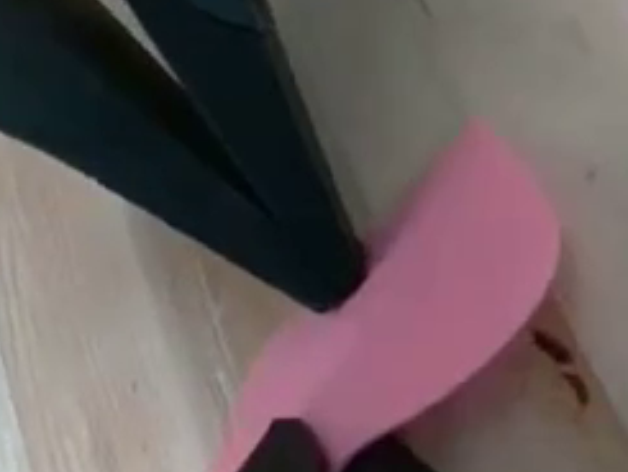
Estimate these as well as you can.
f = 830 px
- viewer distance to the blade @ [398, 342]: 10.9 centimetres.
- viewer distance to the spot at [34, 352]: 15.9 centimetres.
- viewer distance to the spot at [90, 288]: 15.2 centimetres.
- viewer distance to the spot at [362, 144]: 12.3 centimetres.
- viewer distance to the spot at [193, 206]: 10.2 centimetres.
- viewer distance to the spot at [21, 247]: 16.6 centimetres.
